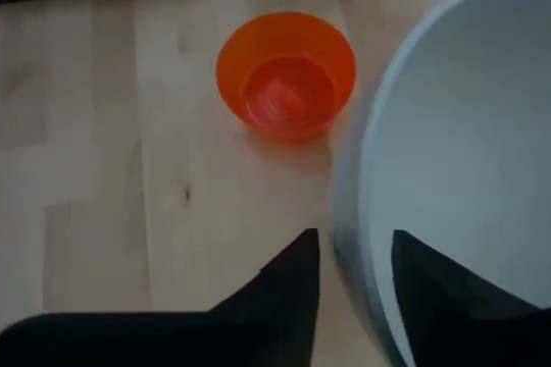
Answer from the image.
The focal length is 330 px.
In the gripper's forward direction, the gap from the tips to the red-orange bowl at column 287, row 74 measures 0.25 m.
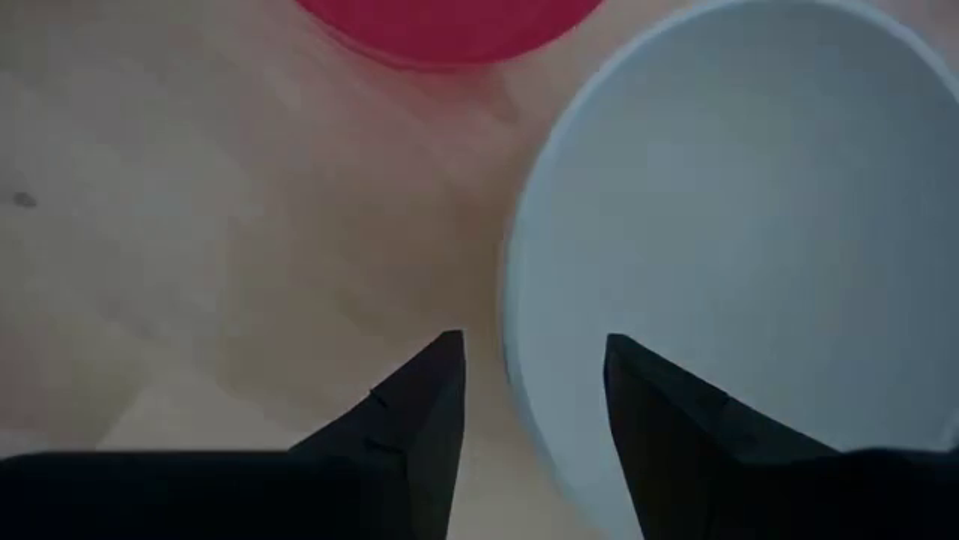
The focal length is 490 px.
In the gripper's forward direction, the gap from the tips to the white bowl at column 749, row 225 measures 0.06 m.
